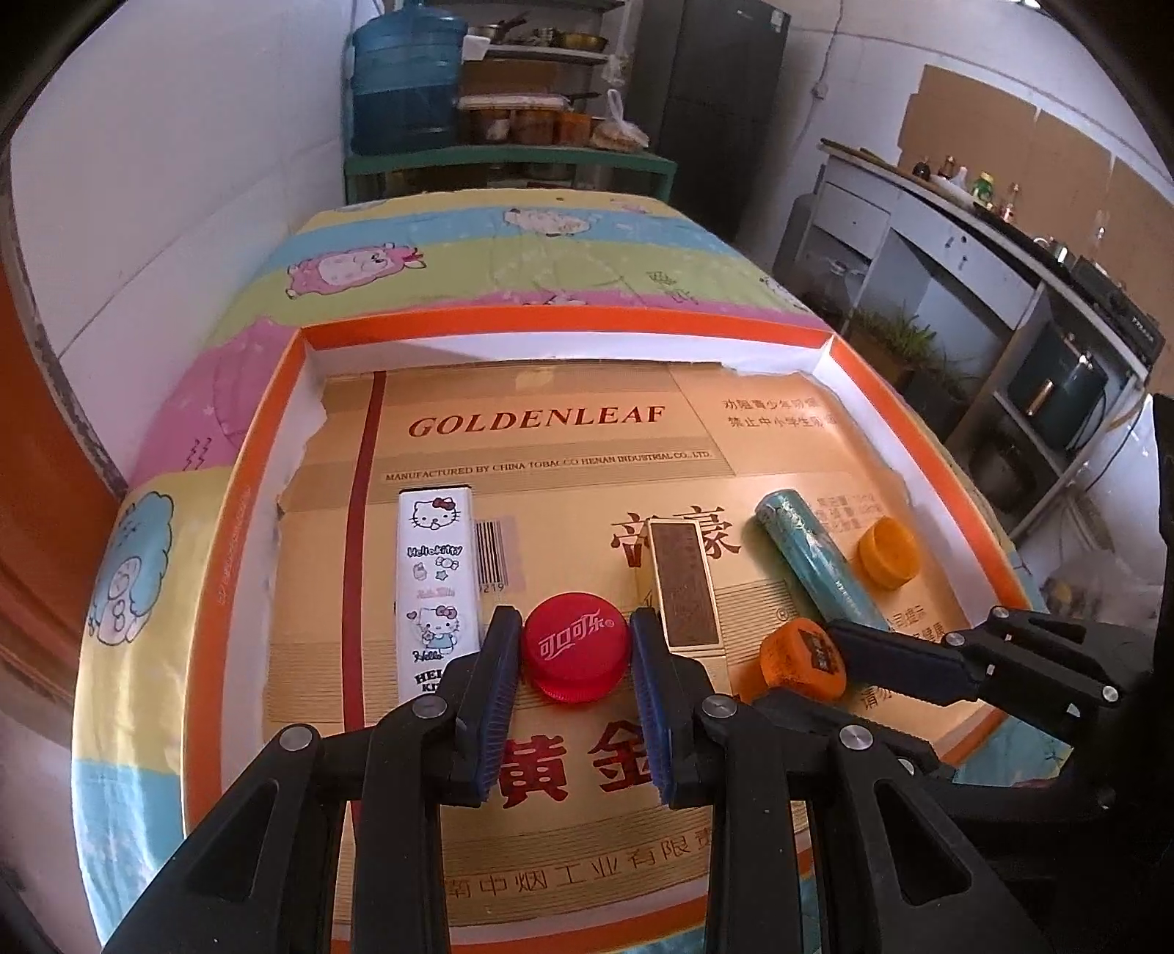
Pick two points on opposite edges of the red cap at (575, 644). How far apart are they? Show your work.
Real span ≈ 3.1 cm
Edge pixels: (572, 592), (580, 704)
Span in the image = sqrt((580 - 572)^2 + (704 - 592)^2) = 112 px
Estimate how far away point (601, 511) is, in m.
0.16
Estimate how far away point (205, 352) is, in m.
0.21
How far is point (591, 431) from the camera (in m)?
0.19
